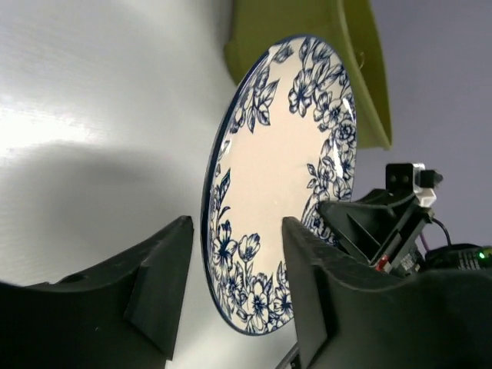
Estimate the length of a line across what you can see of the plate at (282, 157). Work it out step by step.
True size ≈ 19.8 cm
Edges: (241, 332), (315, 37)
Size in the image = √((315 - 241)² + (332 - 37)²) = 304 px
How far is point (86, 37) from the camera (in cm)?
24.2
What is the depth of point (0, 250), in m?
0.177
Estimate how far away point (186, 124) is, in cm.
33.6
